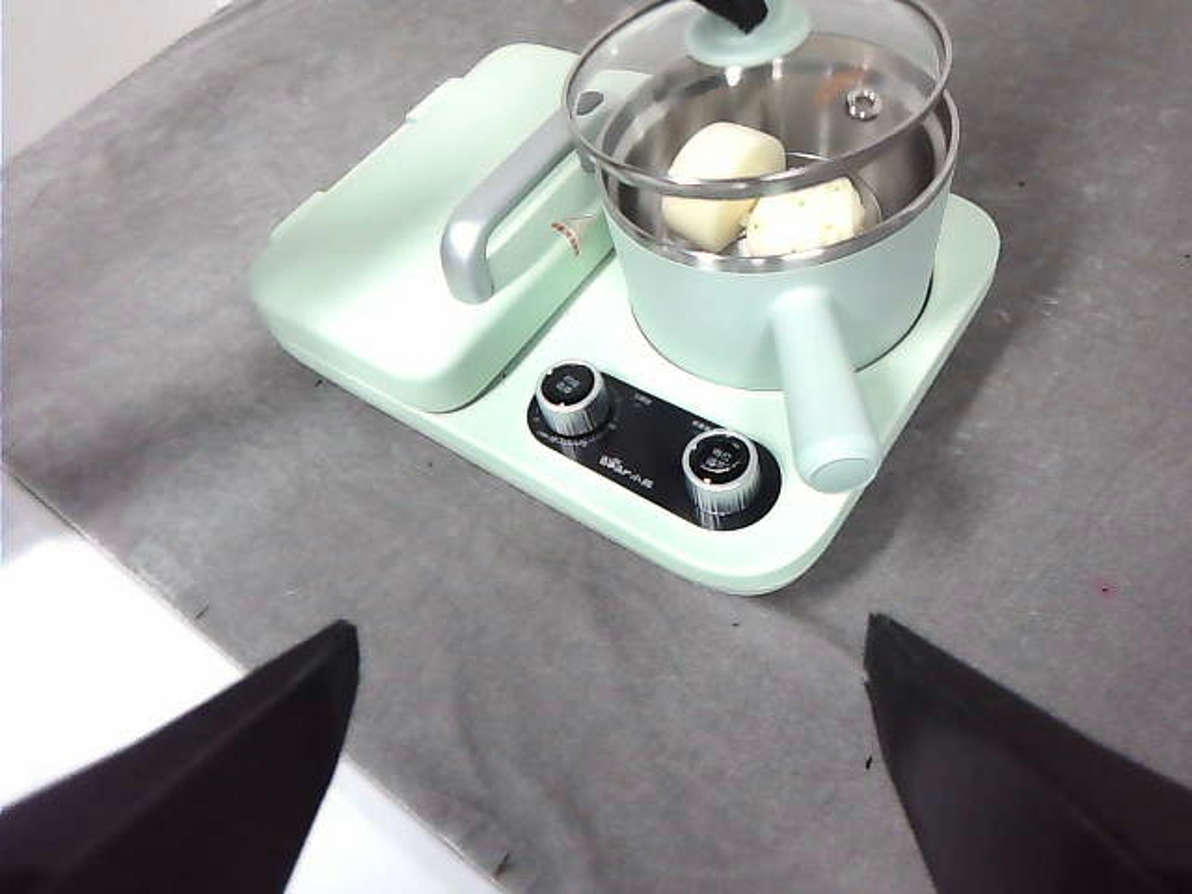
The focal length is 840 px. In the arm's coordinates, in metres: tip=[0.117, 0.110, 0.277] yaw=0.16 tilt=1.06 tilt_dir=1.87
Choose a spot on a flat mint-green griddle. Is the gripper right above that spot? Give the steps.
Flat mint-green griddle: at (401, 244)
Spot straight below the gripper: below the image
Error right in the image ≈ -0.153 m
Error up in the image ≈ 0.310 m
Image right, in the arm's axes = (cos(yaw), sin(yaw)) = (cos(0.16), sin(0.16)) = (0.987, 0.159)
Image up, in the arm's axes = (-sin(yaw), cos(yaw)) = (-0.159, 0.987)
Move = error right * image right + error up * image up = -0.153 * (0.987, 0.159) + 0.310 * (-0.159, 0.987) = (-0.200, 0.282) m
New position = tip + move = (0.117, 0.110) + (-0.200, 0.282) = (-0.083, 0.392) m
Distance to move = sqrt((-0.200)^2 + 0.282^2) = 0.346 m
Lined up (within 0.02 m)? 0.346 >= 0.02, so no
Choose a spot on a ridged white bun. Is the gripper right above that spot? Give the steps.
Ridged white bun: at (805, 213)
Spot straight below the gripper: below the image
Error right in the image ≈ 0.054 m
Error up in the image ≈ 0.245 m
Image right, in the arm's axes = (cos(yaw), sin(yaw)) = (cos(0.16), sin(0.16)) = (0.987, 0.159)
Image up, in the arm's axes = (-sin(yaw), cos(yaw)) = (-0.159, 0.987)
Move = error right * image right + error up * image up = 0.054 * (0.987, 0.159) + 0.245 * (-0.159, 0.987) = (0.014, 0.250) m
New position = tip + move = (0.117, 0.110) + (0.014, 0.250) = (0.131, 0.360) m
Distance to move = sqrt(0.014^2 + 0.250^2) = 0.250 m
Lined up (within 0.02 m)? 0.250 >= 0.02, so no
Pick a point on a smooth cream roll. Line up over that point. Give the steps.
Smooth cream roll: at (717, 166)
Spot straight below the gripper: below the image
Error right in the image ≈ 0.020 m
Error up in the image ≈ 0.283 m
Image right, in the arm's axes = (cos(yaw), sin(yaw)) = (cos(0.16), sin(0.16)) = (0.987, 0.159)
Image up, in the arm's axes = (-sin(yaw), cos(yaw)) = (-0.159, 0.987)
Move = error right * image right + error up * image up = 0.020 * (0.987, 0.159) + 0.283 * (-0.159, 0.987) = (-0.025, 0.283) m
New position = tip + move = (0.117, 0.110) + (-0.025, 0.283) = (0.092, 0.393) m
Distance to move = sqrt((-0.025)^2 + 0.283^2) = 0.284 m
Lined up before moving (within 0.02 m)? 0.284 >= 0.02, so no
